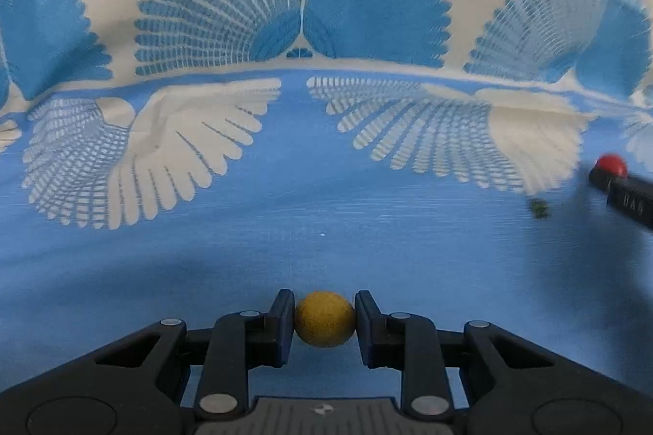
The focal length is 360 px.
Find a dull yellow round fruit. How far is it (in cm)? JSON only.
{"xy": [324, 317], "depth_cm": 12.8}
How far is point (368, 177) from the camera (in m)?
0.242
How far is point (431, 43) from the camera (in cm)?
28.7
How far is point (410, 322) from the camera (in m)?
0.099
